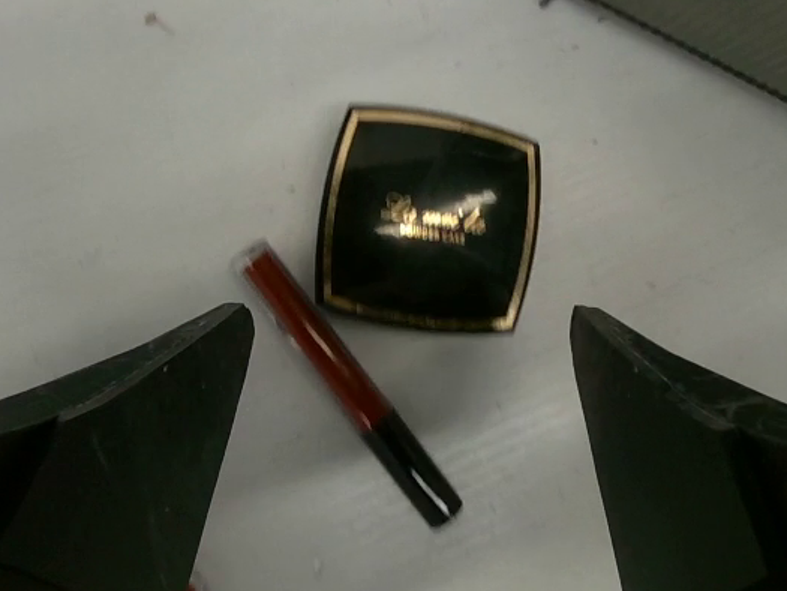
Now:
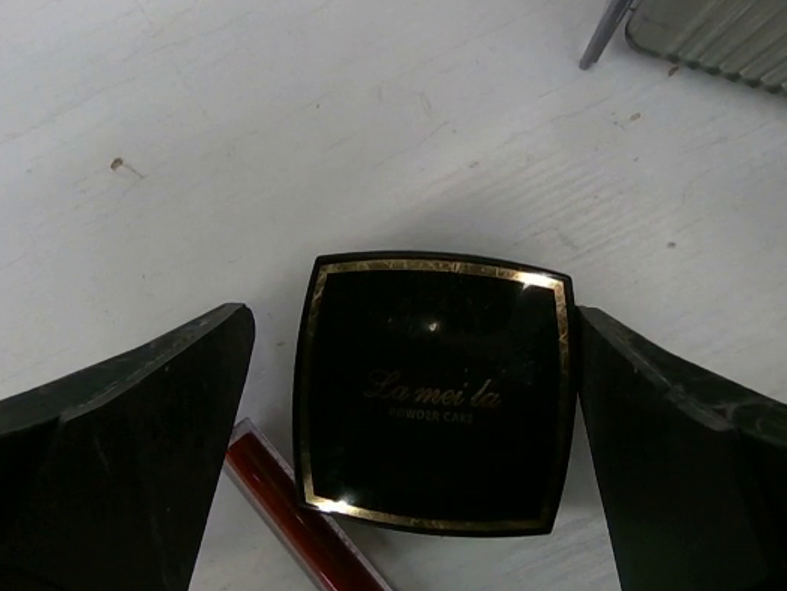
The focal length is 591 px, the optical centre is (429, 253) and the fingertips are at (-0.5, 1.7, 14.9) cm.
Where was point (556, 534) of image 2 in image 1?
[516, 335]
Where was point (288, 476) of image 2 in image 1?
[302, 288]
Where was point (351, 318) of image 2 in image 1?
[374, 156]
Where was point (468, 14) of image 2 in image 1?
out of view
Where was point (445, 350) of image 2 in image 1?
[445, 185]
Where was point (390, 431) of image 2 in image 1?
[399, 244]
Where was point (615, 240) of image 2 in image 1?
[555, 133]
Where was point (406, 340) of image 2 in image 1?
[416, 175]
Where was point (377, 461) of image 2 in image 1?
[386, 268]
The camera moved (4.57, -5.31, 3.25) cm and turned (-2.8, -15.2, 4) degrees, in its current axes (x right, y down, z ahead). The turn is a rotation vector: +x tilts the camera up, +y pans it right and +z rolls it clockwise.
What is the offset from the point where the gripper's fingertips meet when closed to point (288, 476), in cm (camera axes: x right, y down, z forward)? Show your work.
Same point in image 1: (302, 288)
Lens distortion: small
Corrected for the turn = (302, 288) rotated by (2.8, 15.2, -4) degrees = (462, 262)
Shift in y = 262 - 476 = -214 px
Pixels from centre = 262 - 253 = 9 px
Depth = (focal length × move down - pixels from centre × move ahead) / shift = (591 × (-5.31) - 9 × 3.25) / (-214) = (-3138.21 - 29.25) / (-214) = -3167.46 / (-214) = 14.8 cm
Right of the camera = (x - centre x) × depth / focal length = (288 - 429) × 14.8 / 591 = -3.5 cm
Down from the camera = (y - centre y) × depth / focal length = (476 - 253) × 14.8 / 591 = 5.6 cm
Offset = (right, down, depth) - fingertips = (-3.5, 5.6, 14.8) - (-0.5, 1.7, 14.9) = (-3.0, 3.9, -0.1) cm
Would closing now pinch that exact spot? no
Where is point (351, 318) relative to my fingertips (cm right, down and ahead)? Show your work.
Same point in image 1: (374, 156)
Lens distortion: small
Corrected for the turn = (374, 156) rotated by (2.8, 15.2, -4) degrees = (524, 124)
Shift in y = 124 - 318 = -194 px
Pixels from centre = 124 - 253 = -129 px
Depth = (focal length × move down - pixels from centre × move ahead) / shift = (591 × (-5.31) - (-129) × 3.25) / (-194) = (-3138.21 - (-419.25)) / (-194) = -2718.96 / (-194) = 14.0 cm
Right of the camera = (x - centre x) × depth / focal length = (351 - 429) × 14.0 / 591 = -1.8 cm
Down from the camera = (y - centre y) × depth / focal length = (318 - 253) × 14.0 / 591 = 1.5 cm
Offset = (right, down, depth) - fingertips = (-1.8, 1.5, 14.0) - (-0.5, 1.7, 14.9) = (-1.3, -0.2, -0.9) cm
Would closing now pinch that exact spot? yes
